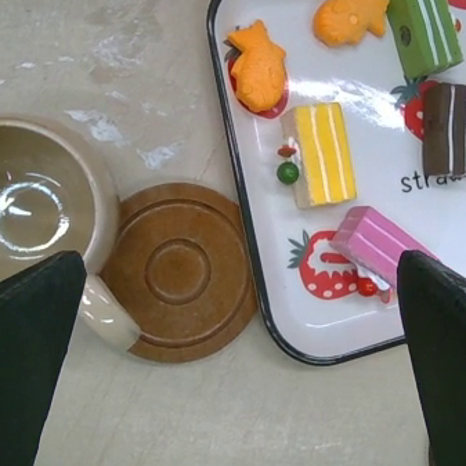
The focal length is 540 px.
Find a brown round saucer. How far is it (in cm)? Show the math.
Position in the image: (176, 270)
Opposite edges: (160, 185), (192, 359)
Size in the image = √((192 − 160)² + (359 − 185)²) = 177 px
Actual size ≈ 10.8 cm
Depth = focal length × actual size / size in the image = 540 × 10.8 / 177 = 32.9 cm
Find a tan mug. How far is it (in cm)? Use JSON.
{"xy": [2, 194], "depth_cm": 30.4}
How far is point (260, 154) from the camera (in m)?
0.36
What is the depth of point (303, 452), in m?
0.35
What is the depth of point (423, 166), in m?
0.39
